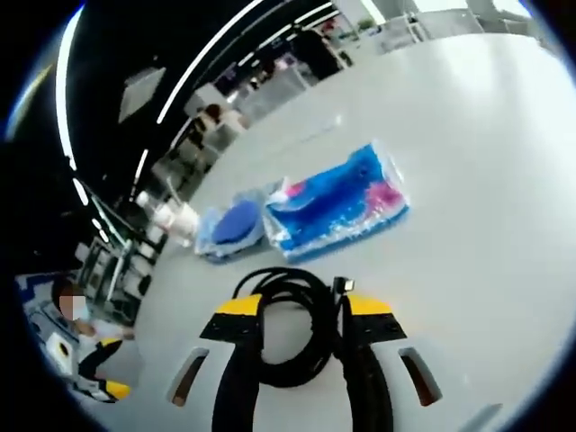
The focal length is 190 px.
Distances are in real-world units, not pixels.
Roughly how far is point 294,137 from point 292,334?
0.384 m

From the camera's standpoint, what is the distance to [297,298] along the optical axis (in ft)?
0.481

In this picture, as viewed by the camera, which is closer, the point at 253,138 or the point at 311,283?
the point at 311,283

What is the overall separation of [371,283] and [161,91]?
447.7 centimetres

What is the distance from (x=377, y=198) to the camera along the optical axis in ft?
0.516

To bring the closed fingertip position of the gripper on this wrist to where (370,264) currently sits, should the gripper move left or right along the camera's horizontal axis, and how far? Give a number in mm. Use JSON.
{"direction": "right", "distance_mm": 44}

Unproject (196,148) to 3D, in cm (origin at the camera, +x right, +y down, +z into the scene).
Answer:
(-218.5, -132.3, 353.9)

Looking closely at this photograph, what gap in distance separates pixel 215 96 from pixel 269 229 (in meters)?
3.948

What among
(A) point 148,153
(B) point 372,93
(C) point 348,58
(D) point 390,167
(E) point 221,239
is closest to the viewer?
(D) point 390,167

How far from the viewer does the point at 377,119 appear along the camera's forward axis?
25.5cm

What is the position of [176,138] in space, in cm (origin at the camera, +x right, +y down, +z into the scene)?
(-277.6, -165.3, 349.4)

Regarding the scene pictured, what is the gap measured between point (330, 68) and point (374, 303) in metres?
2.871

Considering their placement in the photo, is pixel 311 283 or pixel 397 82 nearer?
pixel 311 283

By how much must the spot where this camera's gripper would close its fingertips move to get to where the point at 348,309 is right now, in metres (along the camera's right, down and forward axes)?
(0.016, -0.001, -0.036)

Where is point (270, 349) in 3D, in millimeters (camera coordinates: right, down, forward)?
(-24, 122, 133)

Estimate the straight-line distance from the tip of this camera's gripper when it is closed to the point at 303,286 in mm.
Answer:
24

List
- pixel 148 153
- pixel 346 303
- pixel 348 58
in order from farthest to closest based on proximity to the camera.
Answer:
pixel 148 153
pixel 348 58
pixel 346 303

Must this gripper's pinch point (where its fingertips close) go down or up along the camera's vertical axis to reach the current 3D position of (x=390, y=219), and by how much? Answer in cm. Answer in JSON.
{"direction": "up", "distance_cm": 4.8}

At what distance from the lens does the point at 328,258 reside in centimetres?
16.3

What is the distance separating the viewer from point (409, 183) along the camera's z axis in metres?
0.155

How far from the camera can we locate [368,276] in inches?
5.13

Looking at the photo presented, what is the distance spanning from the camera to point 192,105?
10.037ft

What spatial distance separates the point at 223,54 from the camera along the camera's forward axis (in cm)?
276.9

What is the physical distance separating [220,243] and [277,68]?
284.8 cm

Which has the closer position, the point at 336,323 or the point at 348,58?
the point at 336,323

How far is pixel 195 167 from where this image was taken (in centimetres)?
374.6

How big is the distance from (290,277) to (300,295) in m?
0.024
